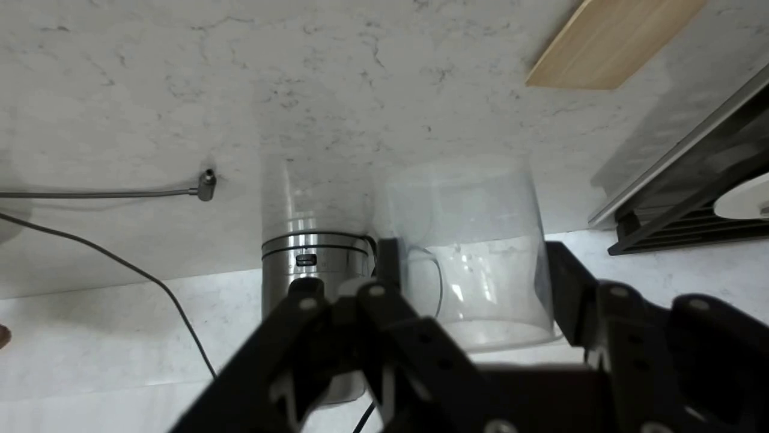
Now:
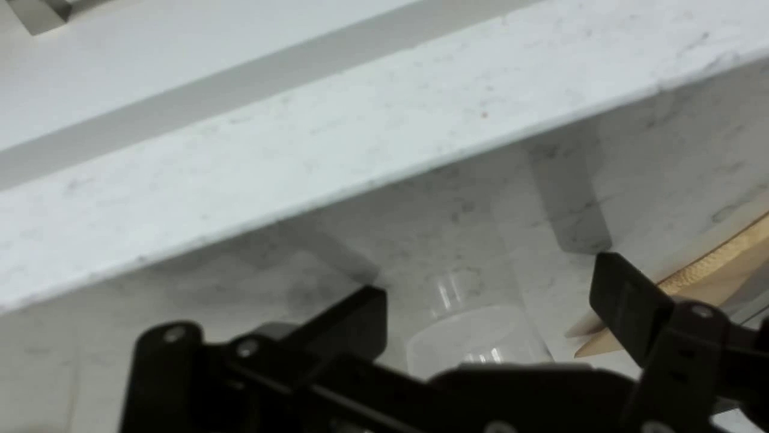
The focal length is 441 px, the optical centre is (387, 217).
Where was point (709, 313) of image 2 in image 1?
on the gripper
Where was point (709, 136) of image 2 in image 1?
out of view
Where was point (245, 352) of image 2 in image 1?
on the gripper
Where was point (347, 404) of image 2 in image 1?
on the gripper
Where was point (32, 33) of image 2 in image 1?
out of view
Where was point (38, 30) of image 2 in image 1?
out of view
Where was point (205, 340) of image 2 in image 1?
on the gripper
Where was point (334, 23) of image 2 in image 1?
out of view
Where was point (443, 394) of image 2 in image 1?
on the gripper
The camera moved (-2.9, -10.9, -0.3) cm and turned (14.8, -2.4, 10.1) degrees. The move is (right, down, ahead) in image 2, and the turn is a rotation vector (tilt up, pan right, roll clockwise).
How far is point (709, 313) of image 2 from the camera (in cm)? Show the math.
Same point in image 1: it moves with the camera, so can't triangulate
Depth by eye ≈ 11.4 cm
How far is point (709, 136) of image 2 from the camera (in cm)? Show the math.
Same point in image 1: out of view, so can't triangulate
Depth by eye ≈ 10.8 cm
